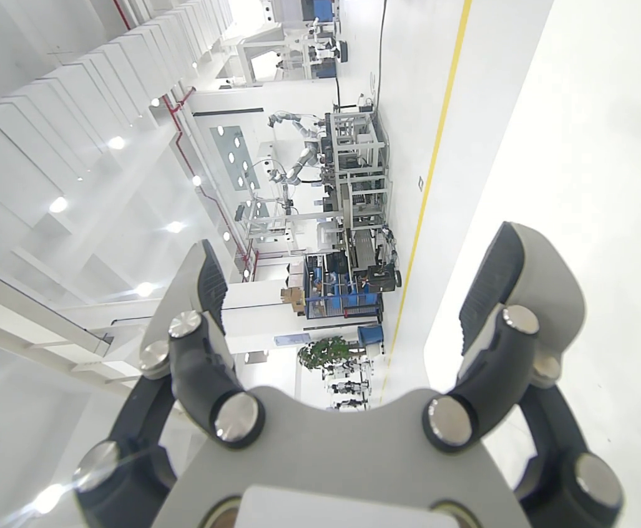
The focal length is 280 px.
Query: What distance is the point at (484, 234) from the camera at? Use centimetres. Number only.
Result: 40.1
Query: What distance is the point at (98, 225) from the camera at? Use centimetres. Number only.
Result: 430.3
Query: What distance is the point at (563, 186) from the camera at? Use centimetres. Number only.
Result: 24.0
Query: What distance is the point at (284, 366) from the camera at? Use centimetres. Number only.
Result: 755.1
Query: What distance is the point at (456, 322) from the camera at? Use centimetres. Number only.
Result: 56.9
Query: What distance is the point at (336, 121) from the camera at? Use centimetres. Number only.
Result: 397.2
